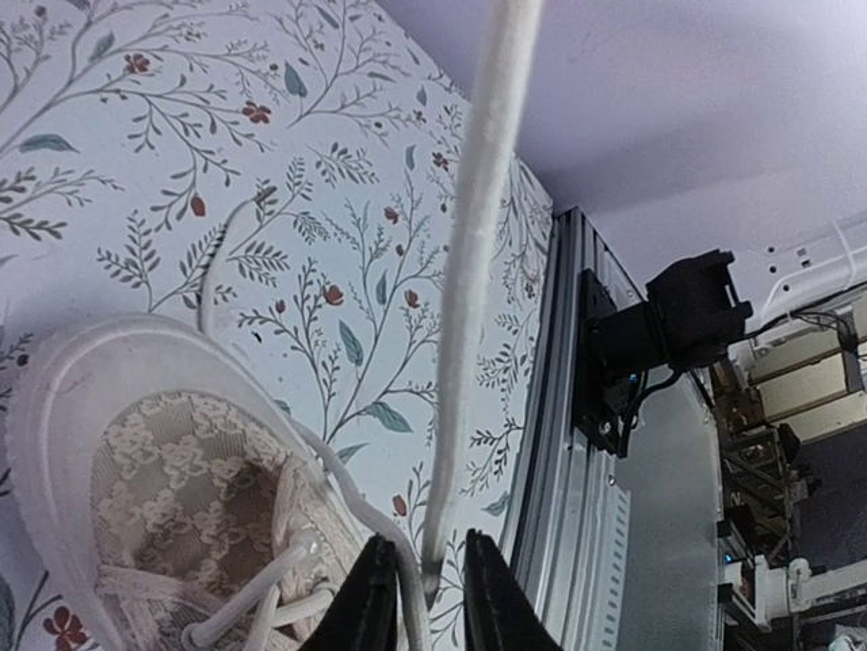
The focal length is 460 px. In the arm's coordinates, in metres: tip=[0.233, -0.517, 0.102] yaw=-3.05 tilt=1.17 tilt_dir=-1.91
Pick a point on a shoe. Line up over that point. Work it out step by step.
Shoe: at (179, 509)
Spot straight below the gripper: (320, 553)
Error right in the picture: about -0.041 m
Error up in the picture: about 0.007 m
Picture right, in the arm's axes = (cos(yaw), sin(yaw)) = (cos(-3.05), sin(-3.05)) = (-0.996, -0.091)
Picture up, in the arm's axes = (-sin(yaw), cos(yaw)) = (0.091, -0.996)
Move = error right * picture right + error up * picture up = -0.041 * (-0.996, -0.091) + 0.007 * (0.091, -0.996) = (0.041, -0.003) m
Target = tip + move = (0.233, -0.517) + (0.041, -0.003) = (0.274, -0.520) m
Distance to move = sqrt(0.041^2 + (-0.003)^2) = 0.041 m
Lined up already (within 0.02 m)? 0.041 >= 0.02, so no
